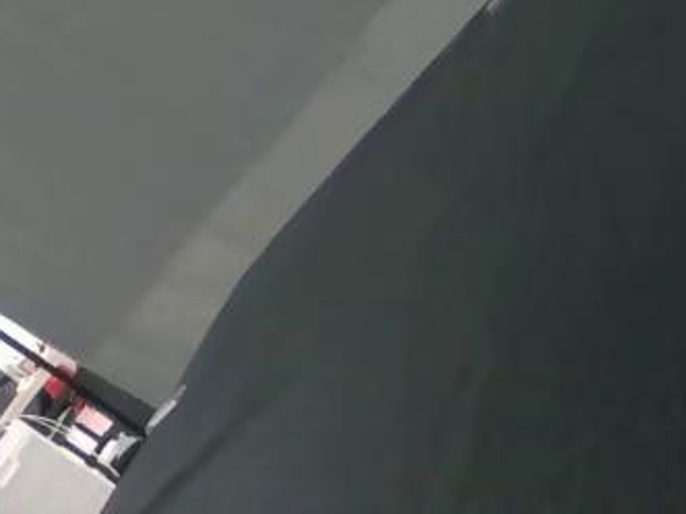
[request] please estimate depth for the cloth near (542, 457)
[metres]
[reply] 0.265 m
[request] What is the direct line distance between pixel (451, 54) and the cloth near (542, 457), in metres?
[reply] 0.528 m
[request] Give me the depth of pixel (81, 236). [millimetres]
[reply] 2200 mm
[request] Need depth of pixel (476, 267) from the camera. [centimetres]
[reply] 40.9 cm
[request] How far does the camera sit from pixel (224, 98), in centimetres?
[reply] 194.6 cm
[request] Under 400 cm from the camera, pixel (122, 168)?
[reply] yep
